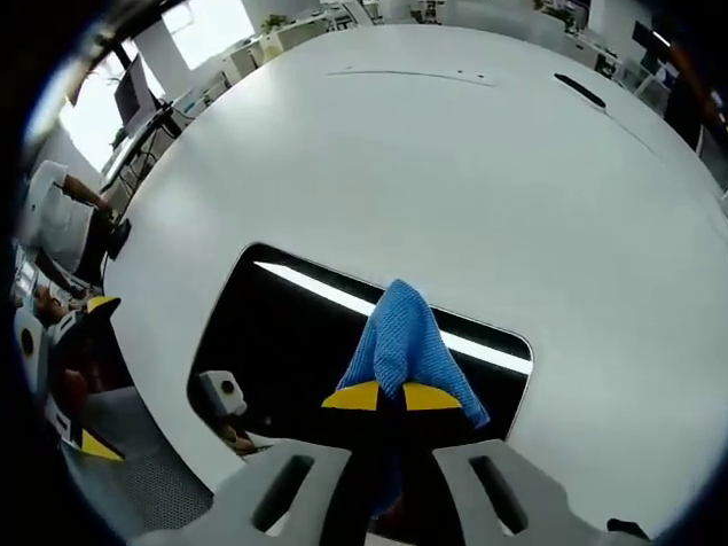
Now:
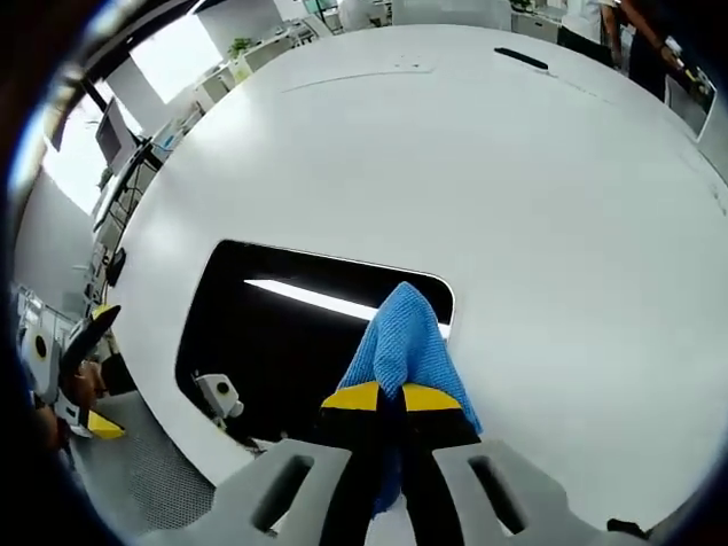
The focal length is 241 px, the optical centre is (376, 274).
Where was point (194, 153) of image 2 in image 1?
[215, 130]
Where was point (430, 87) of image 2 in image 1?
[485, 103]
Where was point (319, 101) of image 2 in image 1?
[364, 95]
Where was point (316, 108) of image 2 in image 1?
[362, 102]
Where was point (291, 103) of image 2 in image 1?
[331, 92]
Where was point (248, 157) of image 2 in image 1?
[280, 145]
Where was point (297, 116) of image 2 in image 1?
[339, 107]
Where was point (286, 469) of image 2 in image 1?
on the gripper
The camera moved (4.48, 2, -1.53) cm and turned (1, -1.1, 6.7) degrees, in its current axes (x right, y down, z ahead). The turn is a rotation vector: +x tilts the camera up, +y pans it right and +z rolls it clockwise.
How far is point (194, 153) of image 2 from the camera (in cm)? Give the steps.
Match in image 1: (215, 130)
Lens distortion: too large to triangulate
Estimated depth ≈ 36.2 cm
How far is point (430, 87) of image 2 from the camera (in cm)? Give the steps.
Match in image 1: (485, 103)
Lens distortion: too large to triangulate
Estimated depth ≈ 24.0 cm
